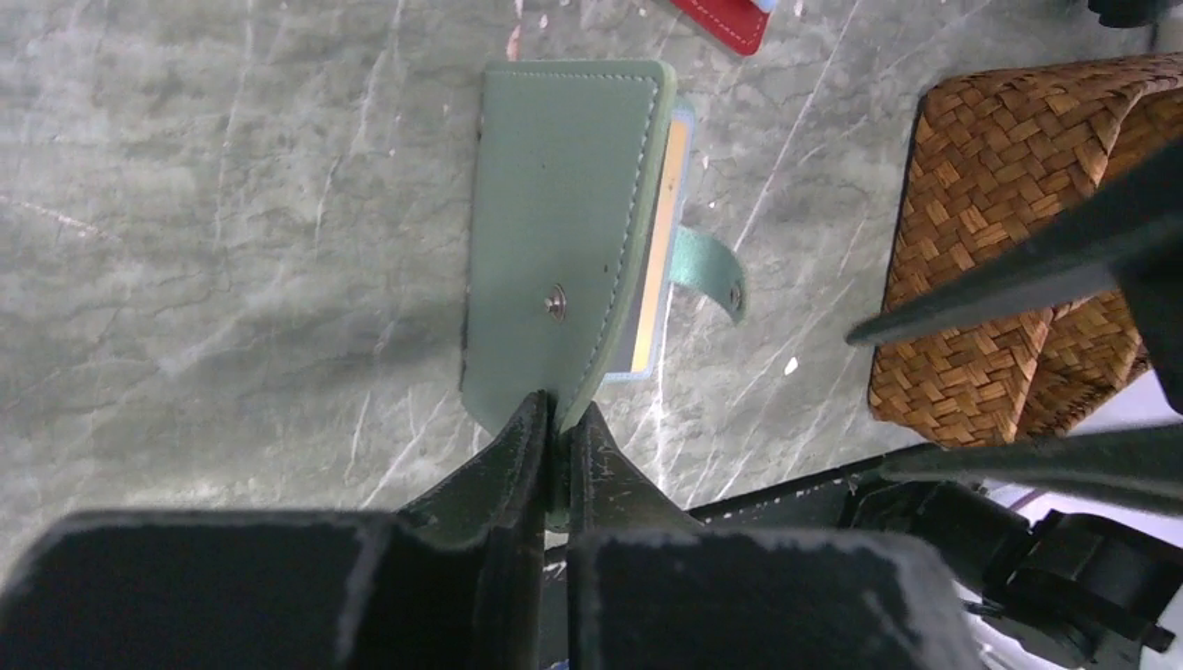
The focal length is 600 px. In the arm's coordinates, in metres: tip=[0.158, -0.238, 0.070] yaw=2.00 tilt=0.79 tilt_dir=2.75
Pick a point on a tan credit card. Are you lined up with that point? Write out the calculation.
Tan credit card: at (634, 359)
Going straight down, the gripper lands at: (499, 362)
Gap right in the picture ≈ 0.054 m
Gap up in the picture ≈ -0.015 m
Picture right, in the arm's axes = (cos(yaw), sin(yaw)) = (cos(2.00), sin(2.00)) = (-0.416, 0.909)
Picture up, in the arm's axes = (-sin(yaw), cos(yaw)) = (-0.909, -0.416)
Move = gap right * picture right + gap up * picture up = 0.054 * (-0.416, 0.909) + (-0.015) * (-0.909, -0.416) = (-0.009, 0.055) m
Goal = tip + move = (0.158, -0.238) + (-0.009, 0.055) = (0.149, -0.183) m
Distance to move = sqrt((-0.009)^2 + 0.055^2) = 0.056 m
Lined up (within 0.02 m)? 0.056 >= 0.02, so no
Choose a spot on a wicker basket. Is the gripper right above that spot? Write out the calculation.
Wicker basket: at (1028, 133)
Going straight down, the gripper lands at: (499, 362)
Gap right in the picture ≈ 0.233 m
Gap up in the picture ≈ 0.060 m
Picture right, in the arm's axes = (cos(yaw), sin(yaw)) = (cos(2.00), sin(2.00)) = (-0.416, 0.909)
Picture up, in the arm's axes = (-sin(yaw), cos(yaw)) = (-0.909, -0.416)
Move = gap right * picture right + gap up * picture up = 0.233 * (-0.416, 0.909) + 0.060 * (-0.909, -0.416) = (-0.151, 0.187) m
Goal = tip + move = (0.158, -0.238) + (-0.151, 0.187) = (0.007, -0.051) m
Distance to move = sqrt((-0.151)^2 + 0.187^2) = 0.240 m
Lined up (within 0.02 m)? 0.240 >= 0.02, so no
